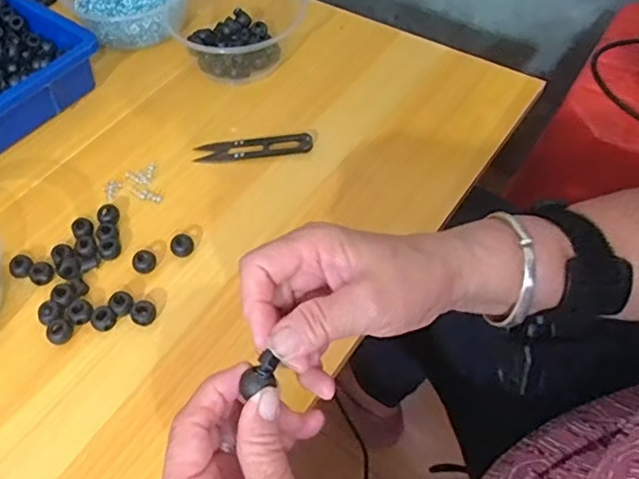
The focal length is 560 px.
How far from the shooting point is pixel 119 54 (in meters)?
0.56

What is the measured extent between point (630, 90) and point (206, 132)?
0.43 metres

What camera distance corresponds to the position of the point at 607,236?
0.33 meters

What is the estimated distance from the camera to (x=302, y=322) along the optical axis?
27.6 cm

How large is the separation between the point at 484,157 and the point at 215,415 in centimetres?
34.0

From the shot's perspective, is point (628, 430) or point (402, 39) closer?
point (628, 430)

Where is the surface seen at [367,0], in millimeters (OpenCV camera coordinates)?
(84, -445, 1035)

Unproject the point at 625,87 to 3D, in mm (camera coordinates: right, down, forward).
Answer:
(300, -156, 613)

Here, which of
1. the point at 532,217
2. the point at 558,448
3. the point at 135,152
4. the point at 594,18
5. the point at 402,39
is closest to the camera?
the point at 532,217

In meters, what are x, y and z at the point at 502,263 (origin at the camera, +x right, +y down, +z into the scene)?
(0.087, 0.011, 0.301)

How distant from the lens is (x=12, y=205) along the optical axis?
0.44 meters

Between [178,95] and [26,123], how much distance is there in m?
0.15

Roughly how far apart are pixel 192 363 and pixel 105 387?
60 millimetres

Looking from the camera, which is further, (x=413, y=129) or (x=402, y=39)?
(x=402, y=39)

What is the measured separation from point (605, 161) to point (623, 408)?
0.29 meters

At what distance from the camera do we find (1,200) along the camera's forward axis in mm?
444

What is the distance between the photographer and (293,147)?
1.587 ft

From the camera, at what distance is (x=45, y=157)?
0.48m

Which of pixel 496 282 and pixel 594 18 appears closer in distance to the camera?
pixel 496 282

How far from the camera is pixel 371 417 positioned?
822 mm

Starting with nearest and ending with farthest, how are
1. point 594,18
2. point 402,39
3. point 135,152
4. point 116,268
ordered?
point 116,268 → point 135,152 → point 402,39 → point 594,18

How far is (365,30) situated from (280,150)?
19.8cm

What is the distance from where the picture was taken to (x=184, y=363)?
0.37 meters
